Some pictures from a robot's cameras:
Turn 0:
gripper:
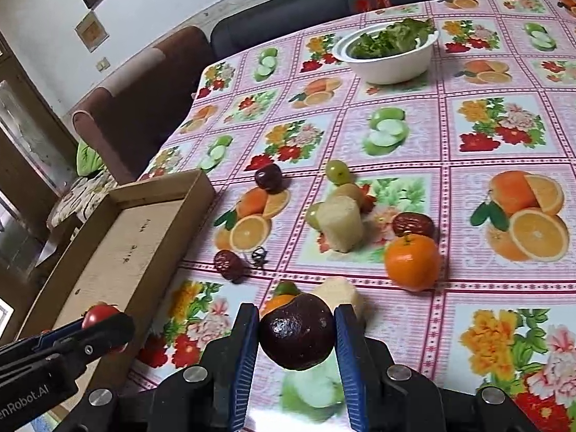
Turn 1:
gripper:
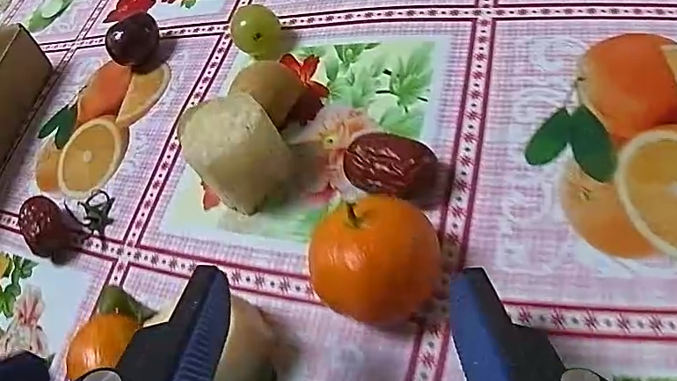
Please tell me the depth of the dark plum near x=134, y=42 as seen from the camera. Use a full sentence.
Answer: The dark plum near x=134, y=42 appears at a camera distance of 25.5 centimeters.
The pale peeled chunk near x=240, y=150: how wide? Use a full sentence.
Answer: The real width of the pale peeled chunk near x=240, y=150 is roughly 4.2 centimeters.
